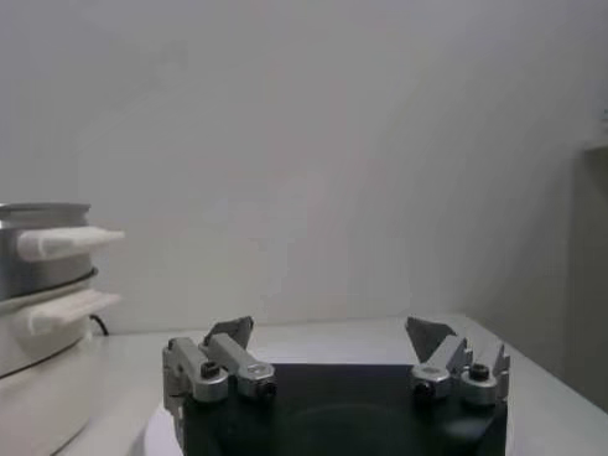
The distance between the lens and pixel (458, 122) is seventy centimetres.
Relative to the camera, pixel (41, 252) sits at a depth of thirty-two centimetres.
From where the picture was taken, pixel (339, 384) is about fifteen centimetres away.
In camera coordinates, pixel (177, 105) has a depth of sixty-nine centimetres.
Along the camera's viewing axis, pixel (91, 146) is sixty-nine centimetres out.
